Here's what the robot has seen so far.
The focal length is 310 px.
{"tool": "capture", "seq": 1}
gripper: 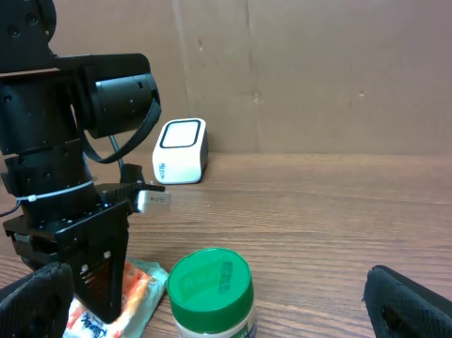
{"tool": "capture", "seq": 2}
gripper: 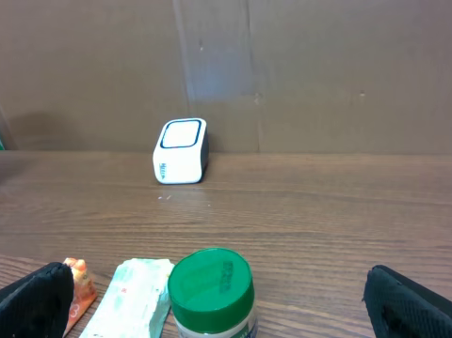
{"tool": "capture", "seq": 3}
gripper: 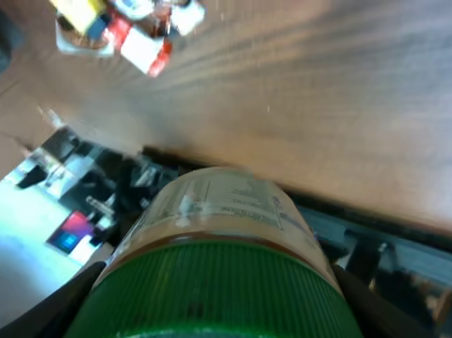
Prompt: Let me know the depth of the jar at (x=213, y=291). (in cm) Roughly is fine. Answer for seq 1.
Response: 22 centimeters

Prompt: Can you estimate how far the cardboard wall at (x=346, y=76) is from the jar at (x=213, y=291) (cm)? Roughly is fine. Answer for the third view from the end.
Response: 46 centimeters

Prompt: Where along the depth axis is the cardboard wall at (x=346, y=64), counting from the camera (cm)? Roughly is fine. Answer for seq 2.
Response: 53 centimeters

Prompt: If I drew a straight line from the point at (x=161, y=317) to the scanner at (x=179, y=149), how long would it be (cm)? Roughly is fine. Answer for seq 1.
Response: 31 centimeters

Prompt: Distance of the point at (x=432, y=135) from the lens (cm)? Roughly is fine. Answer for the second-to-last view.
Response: 54 centimeters

